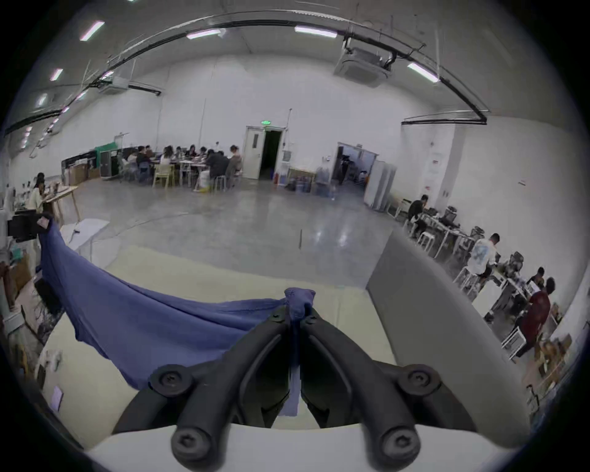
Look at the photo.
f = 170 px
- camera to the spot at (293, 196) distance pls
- 545 centimetres.
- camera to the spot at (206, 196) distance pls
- 400 centimetres.
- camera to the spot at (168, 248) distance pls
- 191 centimetres.
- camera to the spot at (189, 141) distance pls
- 580 centimetres.
